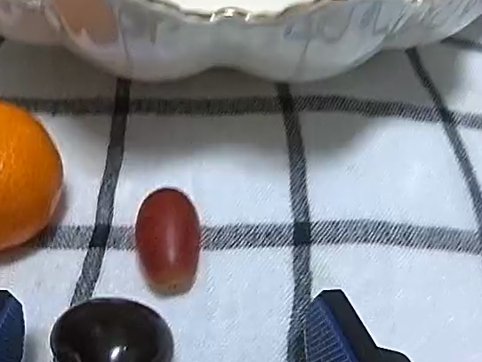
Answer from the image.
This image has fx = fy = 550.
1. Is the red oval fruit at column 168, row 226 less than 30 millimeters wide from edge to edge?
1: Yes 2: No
1
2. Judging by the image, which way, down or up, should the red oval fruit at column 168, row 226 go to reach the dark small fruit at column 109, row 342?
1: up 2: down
2
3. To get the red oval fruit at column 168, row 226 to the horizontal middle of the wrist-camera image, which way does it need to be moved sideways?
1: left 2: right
2
